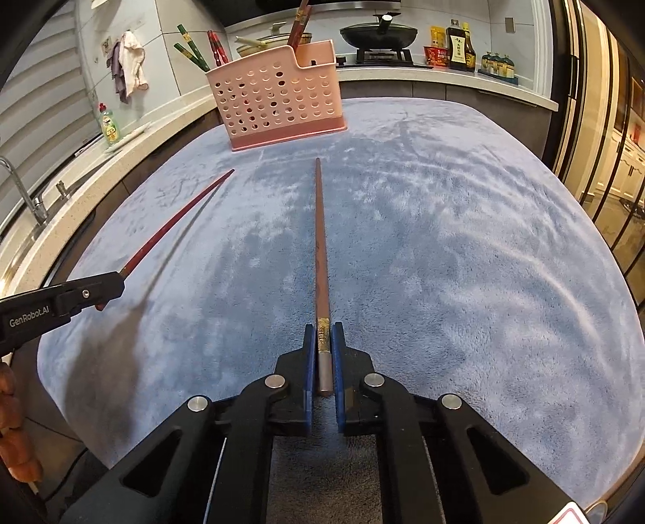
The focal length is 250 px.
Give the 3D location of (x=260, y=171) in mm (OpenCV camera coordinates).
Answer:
(-74, -116, 269)

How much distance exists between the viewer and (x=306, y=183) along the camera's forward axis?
0.229 m

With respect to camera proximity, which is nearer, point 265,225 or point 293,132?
point 265,225

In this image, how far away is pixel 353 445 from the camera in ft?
0.289

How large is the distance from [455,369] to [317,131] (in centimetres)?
33.9

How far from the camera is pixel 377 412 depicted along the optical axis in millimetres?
68

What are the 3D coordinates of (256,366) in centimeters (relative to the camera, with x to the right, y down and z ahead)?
(-3.5, 5.0, 12.1)

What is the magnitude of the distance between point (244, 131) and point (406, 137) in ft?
0.775

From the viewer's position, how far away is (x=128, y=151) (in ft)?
1.205

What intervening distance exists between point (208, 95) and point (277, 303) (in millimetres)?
1113

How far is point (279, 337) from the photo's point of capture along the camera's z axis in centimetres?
13.0

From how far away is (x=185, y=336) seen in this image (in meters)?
0.139

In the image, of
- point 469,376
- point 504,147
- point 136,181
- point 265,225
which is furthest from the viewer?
point 136,181

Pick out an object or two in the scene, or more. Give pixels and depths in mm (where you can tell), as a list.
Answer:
- faucet [24,193]
- holder [278,100]: 283 mm
- brown chopstick [321,241]: 167 mm

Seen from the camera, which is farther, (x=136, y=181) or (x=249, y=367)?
(x=136, y=181)

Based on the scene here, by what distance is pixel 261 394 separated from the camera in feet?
0.233

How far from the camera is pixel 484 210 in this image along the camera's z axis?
16.6 cm

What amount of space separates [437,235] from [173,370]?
0.193 m
